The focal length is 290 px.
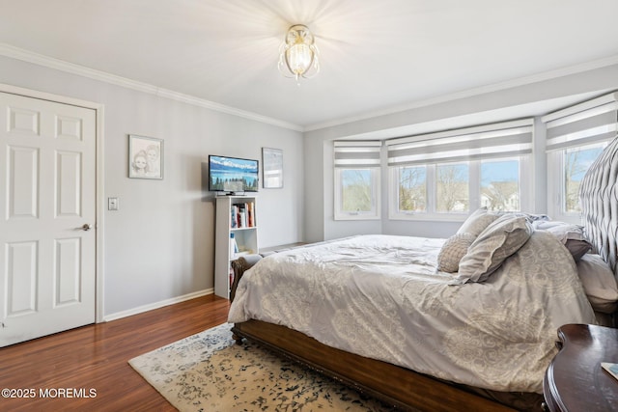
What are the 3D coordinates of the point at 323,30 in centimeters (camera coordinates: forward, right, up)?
(214, 11, 131)

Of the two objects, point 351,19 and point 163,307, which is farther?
point 163,307

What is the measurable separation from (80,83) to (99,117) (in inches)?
12.8

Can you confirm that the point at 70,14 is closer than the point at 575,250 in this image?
No

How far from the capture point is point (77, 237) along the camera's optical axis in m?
2.73

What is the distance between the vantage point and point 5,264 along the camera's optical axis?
238 cm

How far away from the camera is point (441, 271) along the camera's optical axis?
5.76ft

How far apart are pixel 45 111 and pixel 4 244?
1.19 meters

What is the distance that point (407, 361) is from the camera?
4.76 feet

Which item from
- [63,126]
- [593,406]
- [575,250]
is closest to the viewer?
[593,406]

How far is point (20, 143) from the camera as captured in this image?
2.44m

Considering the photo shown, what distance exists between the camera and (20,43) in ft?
7.55

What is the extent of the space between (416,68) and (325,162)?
2.18m

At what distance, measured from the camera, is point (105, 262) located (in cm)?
288

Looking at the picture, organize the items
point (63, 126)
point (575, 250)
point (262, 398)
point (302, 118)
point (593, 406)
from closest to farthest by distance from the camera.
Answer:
point (593, 406) → point (575, 250) → point (262, 398) → point (63, 126) → point (302, 118)

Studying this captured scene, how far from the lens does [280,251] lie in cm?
246

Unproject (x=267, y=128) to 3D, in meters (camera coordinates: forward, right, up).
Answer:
(4.42, -0.63, 1.19)

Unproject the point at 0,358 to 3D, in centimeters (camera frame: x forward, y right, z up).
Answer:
(219, -235, -116)

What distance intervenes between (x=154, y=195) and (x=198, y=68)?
146cm

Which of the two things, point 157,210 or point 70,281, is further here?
point 157,210

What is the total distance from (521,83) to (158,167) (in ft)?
13.0

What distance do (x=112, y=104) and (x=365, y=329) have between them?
3.17 metres

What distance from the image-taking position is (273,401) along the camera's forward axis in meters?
1.68
